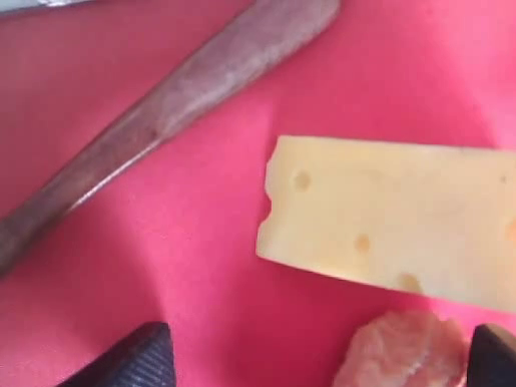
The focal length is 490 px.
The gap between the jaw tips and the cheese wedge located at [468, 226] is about 5cm.
